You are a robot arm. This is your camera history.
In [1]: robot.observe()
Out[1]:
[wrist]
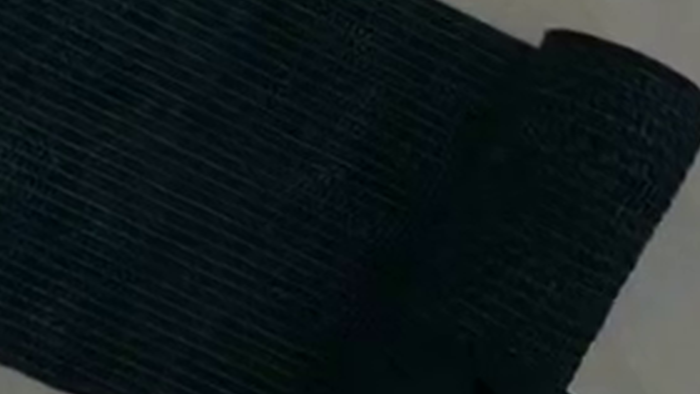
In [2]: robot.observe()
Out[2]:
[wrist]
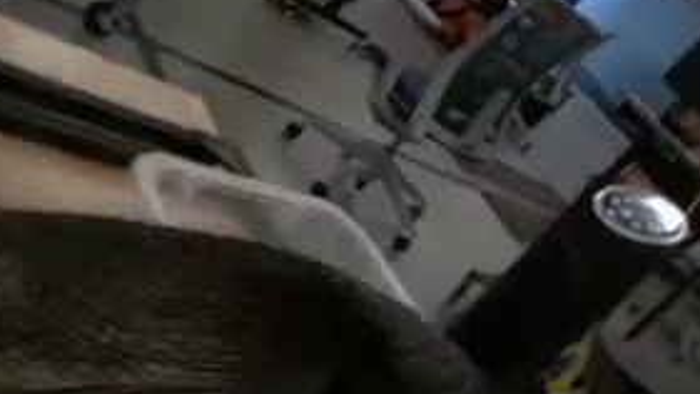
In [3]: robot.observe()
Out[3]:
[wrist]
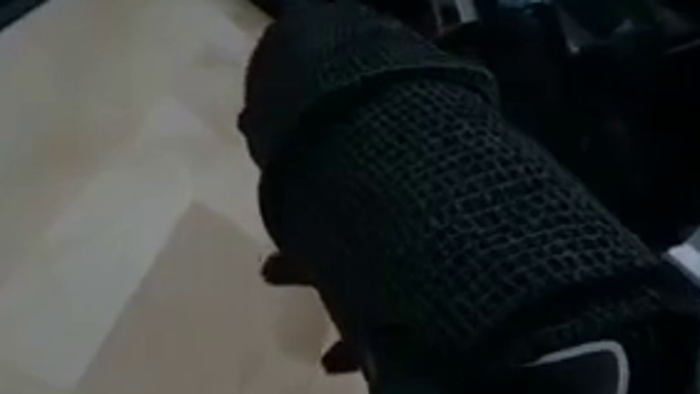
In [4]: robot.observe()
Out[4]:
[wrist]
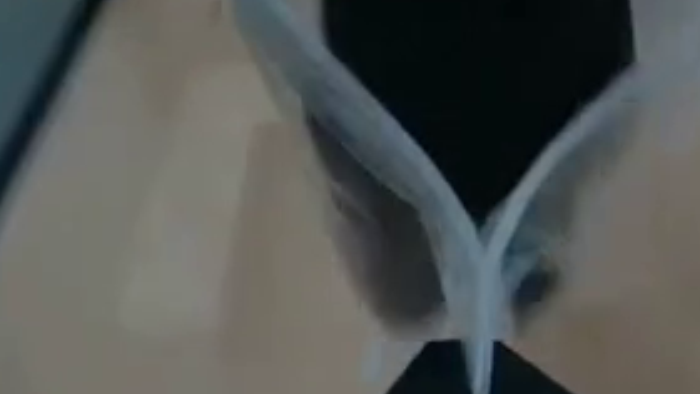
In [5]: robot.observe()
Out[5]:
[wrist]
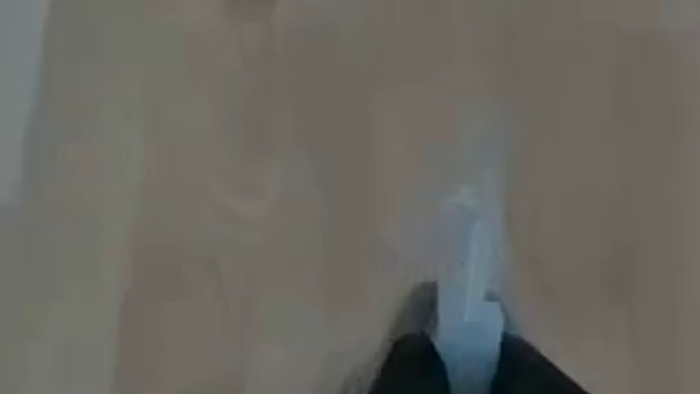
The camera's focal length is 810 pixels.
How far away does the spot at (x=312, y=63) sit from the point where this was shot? 30.2 cm
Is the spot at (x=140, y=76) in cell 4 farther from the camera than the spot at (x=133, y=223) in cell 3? yes
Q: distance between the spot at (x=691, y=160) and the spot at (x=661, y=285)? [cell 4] 7.9 cm
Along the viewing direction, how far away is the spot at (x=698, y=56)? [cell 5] 30.3 cm
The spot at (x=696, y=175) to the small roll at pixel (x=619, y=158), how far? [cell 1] 3.0 cm
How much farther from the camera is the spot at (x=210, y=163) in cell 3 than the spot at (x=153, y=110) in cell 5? 13.1 cm
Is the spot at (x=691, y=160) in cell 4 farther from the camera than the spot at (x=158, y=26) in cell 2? no
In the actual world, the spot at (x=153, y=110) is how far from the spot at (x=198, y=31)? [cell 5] 3.6 cm
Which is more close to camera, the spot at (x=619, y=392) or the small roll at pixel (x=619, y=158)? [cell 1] the small roll at pixel (x=619, y=158)
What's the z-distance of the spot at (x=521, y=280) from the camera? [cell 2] 110.1 cm
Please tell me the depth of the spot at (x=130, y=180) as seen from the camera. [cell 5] 28.6 cm
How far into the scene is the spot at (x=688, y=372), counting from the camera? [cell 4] 26.3 cm
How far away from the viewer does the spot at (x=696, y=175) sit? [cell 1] 15.7 cm
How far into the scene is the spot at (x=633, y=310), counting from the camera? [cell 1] 15.8 cm
